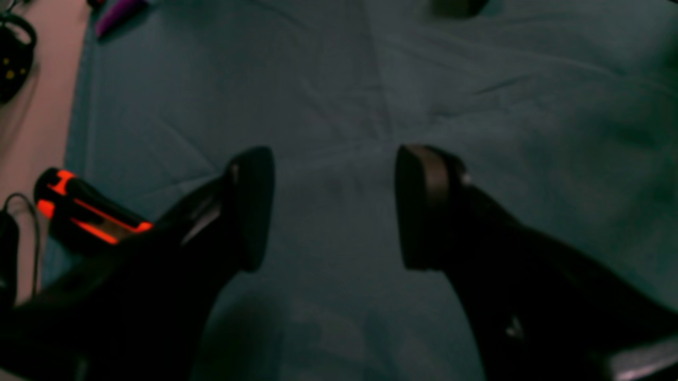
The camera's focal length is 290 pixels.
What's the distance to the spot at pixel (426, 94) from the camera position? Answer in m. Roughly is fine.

0.20 m.

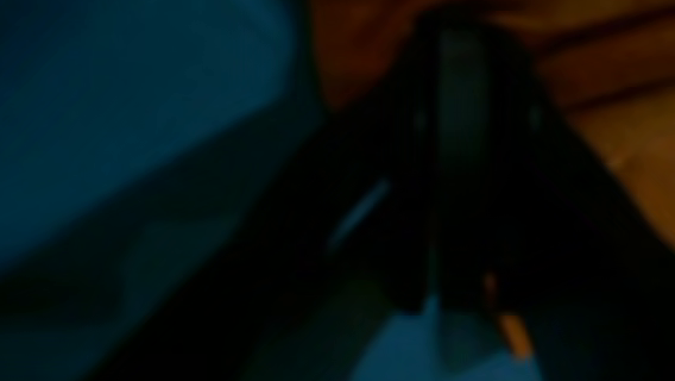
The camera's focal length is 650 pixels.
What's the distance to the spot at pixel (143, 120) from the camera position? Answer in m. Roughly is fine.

0.12 m.

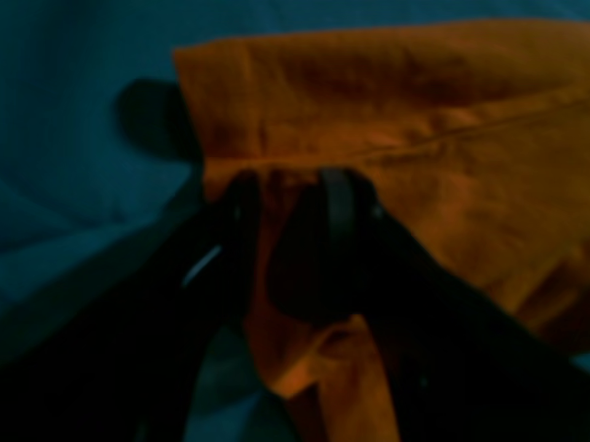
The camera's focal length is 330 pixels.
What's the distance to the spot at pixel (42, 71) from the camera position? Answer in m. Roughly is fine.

0.12 m.

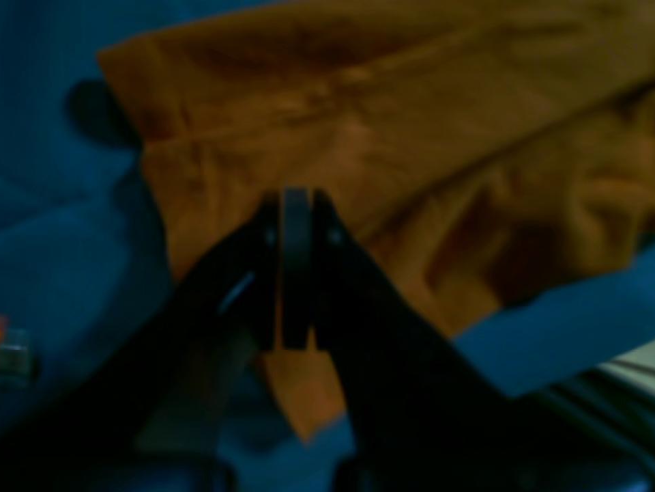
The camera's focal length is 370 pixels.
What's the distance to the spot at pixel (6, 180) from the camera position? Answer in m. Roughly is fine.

0.15 m.

